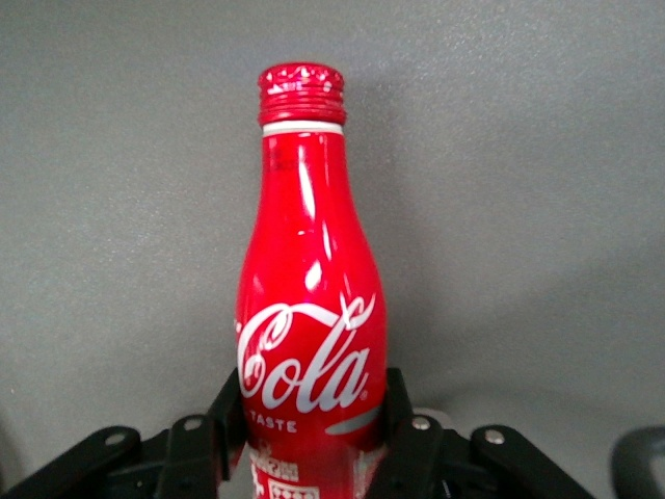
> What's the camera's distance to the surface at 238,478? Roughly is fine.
Looks like 177 mm.
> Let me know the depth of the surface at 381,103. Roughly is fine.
I'd say 154 mm.
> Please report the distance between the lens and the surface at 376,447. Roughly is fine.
That's 119 mm.
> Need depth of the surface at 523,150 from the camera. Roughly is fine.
It's roughly 152 mm from the lens.
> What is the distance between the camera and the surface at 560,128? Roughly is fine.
150 mm from the camera.
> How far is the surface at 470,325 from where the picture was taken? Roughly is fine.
It's roughly 161 mm from the lens.
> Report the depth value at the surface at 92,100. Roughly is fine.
The camera is 164 mm from the surface at 92,100.
